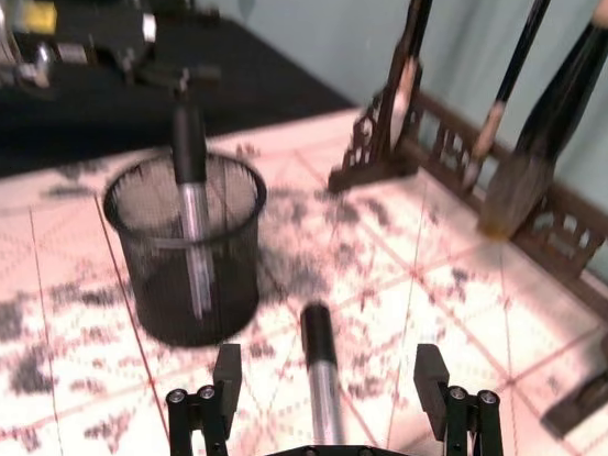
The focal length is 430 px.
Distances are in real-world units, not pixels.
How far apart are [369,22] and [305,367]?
1.361 feet

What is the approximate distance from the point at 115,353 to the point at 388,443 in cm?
17.1

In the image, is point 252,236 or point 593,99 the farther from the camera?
point 593,99

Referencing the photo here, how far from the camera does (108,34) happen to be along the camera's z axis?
12.63 inches

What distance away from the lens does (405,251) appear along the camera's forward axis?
13.99 inches

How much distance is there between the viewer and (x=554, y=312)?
0.318 metres

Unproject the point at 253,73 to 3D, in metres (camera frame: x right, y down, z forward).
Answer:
(-0.071, -0.219, 0.607)

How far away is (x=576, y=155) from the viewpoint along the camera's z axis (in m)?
0.349

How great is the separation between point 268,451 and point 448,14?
40.7cm

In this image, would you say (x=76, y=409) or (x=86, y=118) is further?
(x=86, y=118)

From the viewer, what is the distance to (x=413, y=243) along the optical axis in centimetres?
36.3

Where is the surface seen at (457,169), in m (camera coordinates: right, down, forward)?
(0.118, -0.045, 0.329)

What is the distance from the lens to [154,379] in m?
0.257

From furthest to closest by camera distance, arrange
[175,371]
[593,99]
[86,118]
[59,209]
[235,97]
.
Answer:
[235,97]
[86,118]
[59,209]
[593,99]
[175,371]

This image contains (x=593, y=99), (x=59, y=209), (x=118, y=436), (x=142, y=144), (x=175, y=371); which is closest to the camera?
(x=118, y=436)

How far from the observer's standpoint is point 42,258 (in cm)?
32.0

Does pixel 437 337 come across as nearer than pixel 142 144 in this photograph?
Yes

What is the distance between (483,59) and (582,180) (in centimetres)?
14.1

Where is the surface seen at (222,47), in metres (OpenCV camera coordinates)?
(-0.127, -0.281, 0.669)

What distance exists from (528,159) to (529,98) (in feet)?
0.525

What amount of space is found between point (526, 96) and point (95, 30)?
0.355 m

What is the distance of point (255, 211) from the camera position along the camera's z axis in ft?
0.767

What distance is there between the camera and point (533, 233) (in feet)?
0.922
